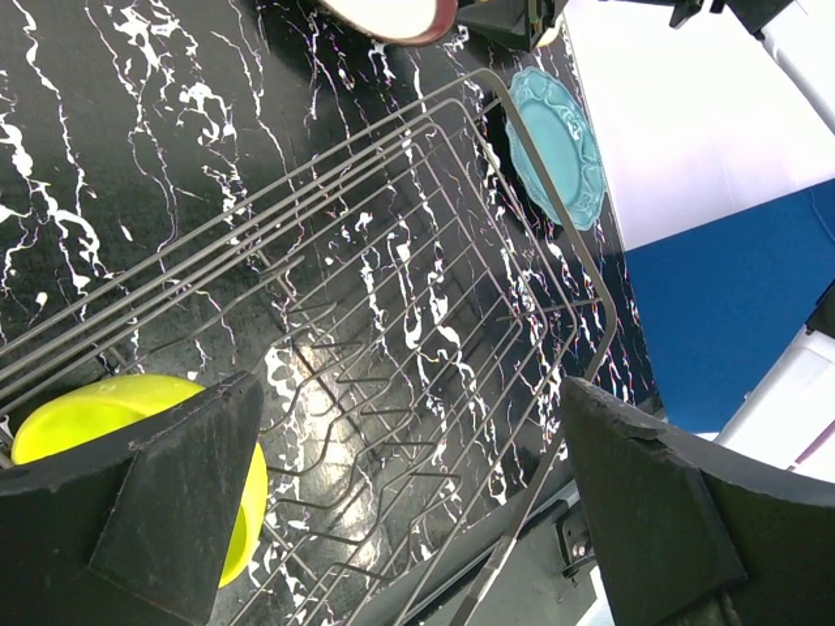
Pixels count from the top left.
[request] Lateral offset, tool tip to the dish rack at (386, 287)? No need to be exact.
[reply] left 27 millimeters
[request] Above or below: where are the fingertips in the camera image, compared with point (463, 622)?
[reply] above
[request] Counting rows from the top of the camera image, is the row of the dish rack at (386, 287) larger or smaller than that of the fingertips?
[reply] smaller
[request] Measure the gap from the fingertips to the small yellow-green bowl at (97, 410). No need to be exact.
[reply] approximately 142 millimeters
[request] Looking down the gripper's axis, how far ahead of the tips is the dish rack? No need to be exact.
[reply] approximately 220 millimeters
